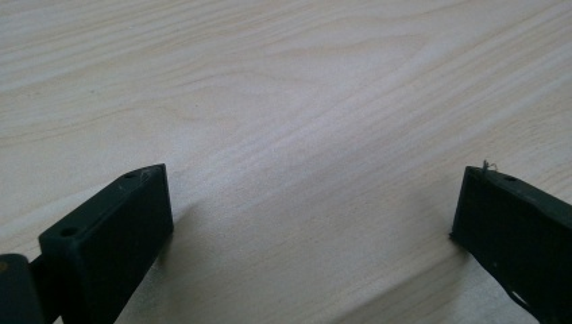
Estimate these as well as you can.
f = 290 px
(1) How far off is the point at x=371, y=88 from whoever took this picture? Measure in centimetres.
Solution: 12.4
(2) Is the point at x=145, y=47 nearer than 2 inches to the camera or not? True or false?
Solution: false
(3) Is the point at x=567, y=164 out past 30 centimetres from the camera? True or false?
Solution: false
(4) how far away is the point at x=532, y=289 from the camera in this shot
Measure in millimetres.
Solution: 65
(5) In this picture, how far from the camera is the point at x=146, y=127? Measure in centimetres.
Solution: 11.7
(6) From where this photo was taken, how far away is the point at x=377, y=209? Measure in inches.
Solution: 4.0
